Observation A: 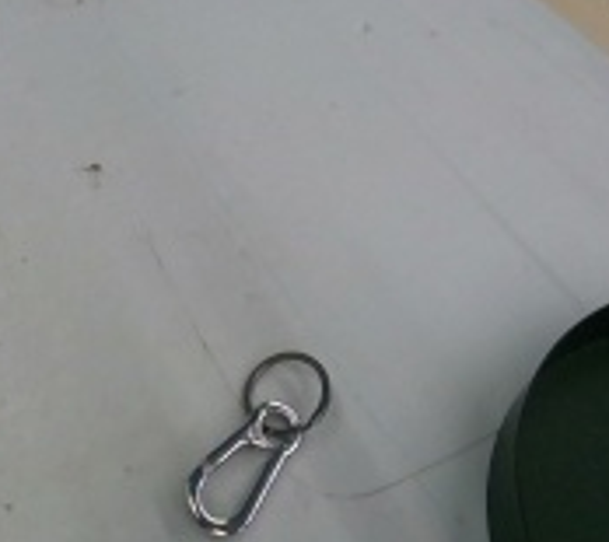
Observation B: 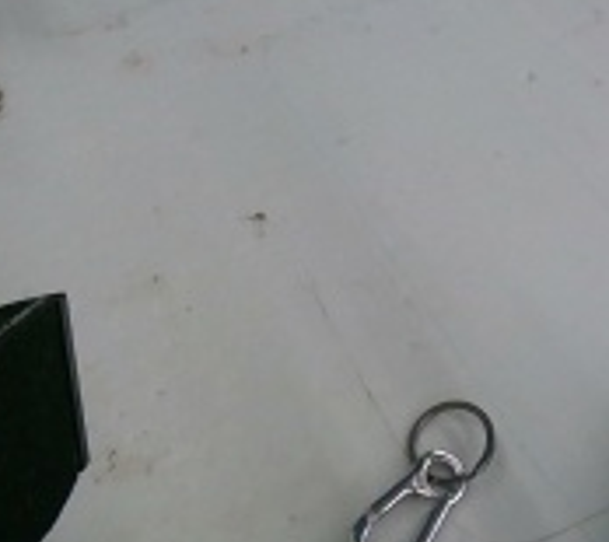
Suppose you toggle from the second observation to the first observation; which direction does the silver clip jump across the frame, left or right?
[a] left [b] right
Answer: [a] left
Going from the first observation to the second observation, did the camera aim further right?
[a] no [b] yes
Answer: [a] no
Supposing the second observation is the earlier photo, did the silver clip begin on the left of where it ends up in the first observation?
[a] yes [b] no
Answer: [b] no
